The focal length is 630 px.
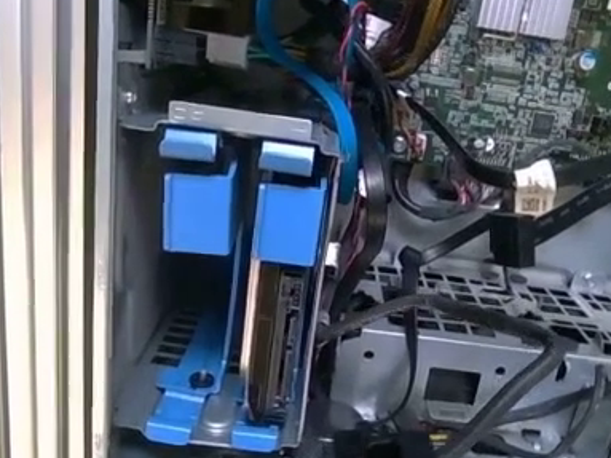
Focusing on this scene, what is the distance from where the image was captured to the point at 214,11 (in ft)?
0.784

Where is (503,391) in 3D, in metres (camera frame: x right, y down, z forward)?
(0.089, 0.073, 0.277)

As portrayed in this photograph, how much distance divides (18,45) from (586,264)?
33.7 cm

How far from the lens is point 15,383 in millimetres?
404

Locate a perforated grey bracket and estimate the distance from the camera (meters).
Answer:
[599,304], 0.341 meters

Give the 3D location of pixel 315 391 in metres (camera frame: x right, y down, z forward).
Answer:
(0.004, 0.072, 0.277)

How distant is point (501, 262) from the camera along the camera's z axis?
168 millimetres

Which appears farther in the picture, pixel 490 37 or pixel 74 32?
pixel 74 32

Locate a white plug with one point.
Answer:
(532, 187)

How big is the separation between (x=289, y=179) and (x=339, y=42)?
0.077 meters

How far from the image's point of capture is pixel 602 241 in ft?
1.165

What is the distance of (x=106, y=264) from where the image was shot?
197mm

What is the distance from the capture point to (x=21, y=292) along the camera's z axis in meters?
0.385

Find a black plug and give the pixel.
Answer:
(511, 240)

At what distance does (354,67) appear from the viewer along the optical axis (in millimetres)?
247

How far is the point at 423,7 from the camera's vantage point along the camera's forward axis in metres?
0.244

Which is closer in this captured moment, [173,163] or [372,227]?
[173,163]

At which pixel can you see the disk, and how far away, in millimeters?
[270, 332], 221 millimeters

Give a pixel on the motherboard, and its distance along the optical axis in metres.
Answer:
(584, 15), 0.308 metres

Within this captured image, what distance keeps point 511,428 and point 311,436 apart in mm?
97

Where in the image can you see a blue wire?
(346, 131)

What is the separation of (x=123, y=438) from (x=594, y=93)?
0.274 meters
